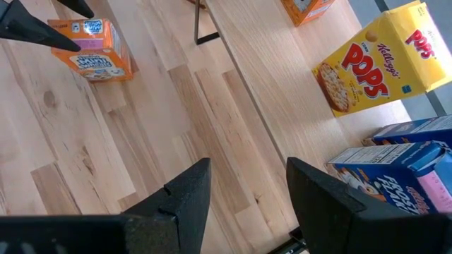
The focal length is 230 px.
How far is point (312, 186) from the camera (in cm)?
7.8
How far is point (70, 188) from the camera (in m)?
0.37
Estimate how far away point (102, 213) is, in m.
0.37
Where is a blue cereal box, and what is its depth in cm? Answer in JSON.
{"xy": [400, 173], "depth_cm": 18.3}
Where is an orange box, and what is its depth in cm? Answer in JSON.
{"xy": [305, 10], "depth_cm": 27.8}
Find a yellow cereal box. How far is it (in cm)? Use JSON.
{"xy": [391, 64], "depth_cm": 20.2}
